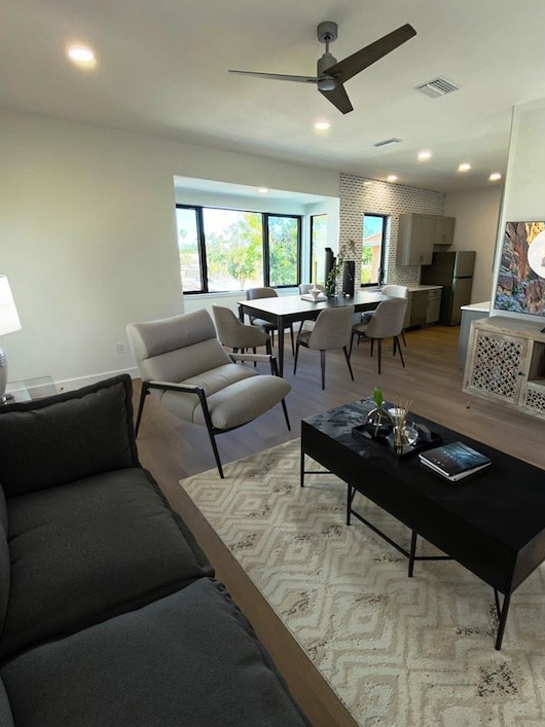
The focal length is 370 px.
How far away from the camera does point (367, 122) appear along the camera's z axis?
3.32m

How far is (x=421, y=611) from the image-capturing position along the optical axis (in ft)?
5.01

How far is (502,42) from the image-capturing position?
2.02m

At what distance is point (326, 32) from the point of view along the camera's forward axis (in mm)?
1880

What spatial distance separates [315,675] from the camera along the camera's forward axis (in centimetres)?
134

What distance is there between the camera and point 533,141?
2.96m

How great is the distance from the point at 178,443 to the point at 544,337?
300 cm

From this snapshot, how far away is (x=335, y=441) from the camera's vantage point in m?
1.88

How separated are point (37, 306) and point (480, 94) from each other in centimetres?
427

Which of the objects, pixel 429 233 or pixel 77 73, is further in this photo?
pixel 429 233

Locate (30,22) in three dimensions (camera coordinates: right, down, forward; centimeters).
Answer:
(-127, -180, 188)

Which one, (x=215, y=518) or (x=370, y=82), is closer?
(x=215, y=518)

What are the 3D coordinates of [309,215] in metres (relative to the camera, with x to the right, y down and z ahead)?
(0.65, -2.61, 6.25)

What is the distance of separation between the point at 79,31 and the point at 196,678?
290 centimetres

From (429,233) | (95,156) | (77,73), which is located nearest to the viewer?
(77,73)

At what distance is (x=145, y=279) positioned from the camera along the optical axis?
13.4 ft

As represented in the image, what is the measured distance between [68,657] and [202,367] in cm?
215

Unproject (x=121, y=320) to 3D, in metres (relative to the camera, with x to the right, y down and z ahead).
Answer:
(-1.64, -0.49, 4.05)

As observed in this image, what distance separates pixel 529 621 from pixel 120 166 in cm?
450

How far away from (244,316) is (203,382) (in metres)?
2.19

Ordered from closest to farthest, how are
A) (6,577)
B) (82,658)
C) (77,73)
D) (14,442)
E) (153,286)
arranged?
(82,658) < (6,577) < (14,442) < (77,73) < (153,286)

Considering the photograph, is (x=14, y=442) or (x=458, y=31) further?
(x=458, y=31)

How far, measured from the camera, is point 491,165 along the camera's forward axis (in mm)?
4919
